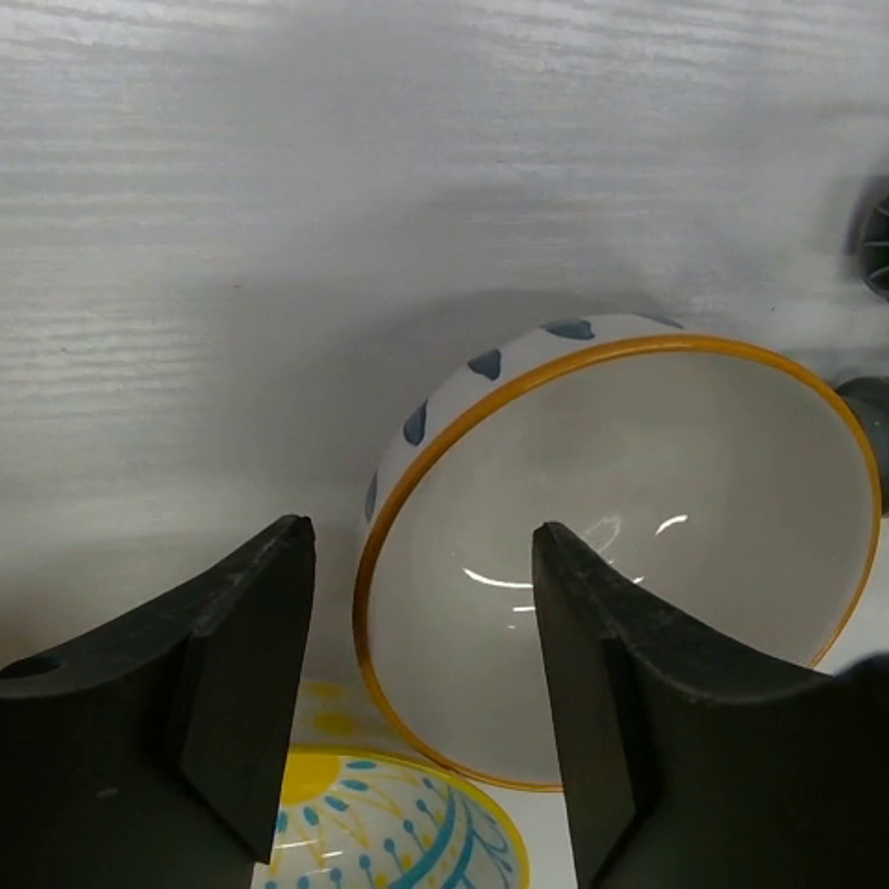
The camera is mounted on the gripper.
Prompt: Do we move right or left to line up with the bowl near (701, 458)? Reply in plain English.
Response: From what I can see, right.

Prompt: Can you tell how far the bowl near (701, 458) is from the camera (inches)? Reply in plain English.
Response: Its depth is about 7.7 inches.

